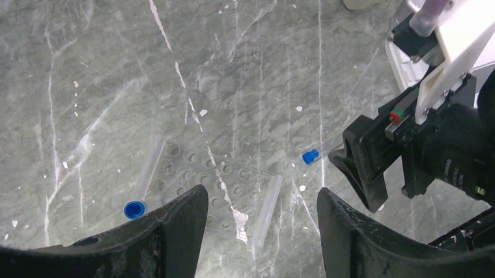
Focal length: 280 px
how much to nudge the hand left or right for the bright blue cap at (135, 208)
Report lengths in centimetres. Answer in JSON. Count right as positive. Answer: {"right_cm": -9.9}
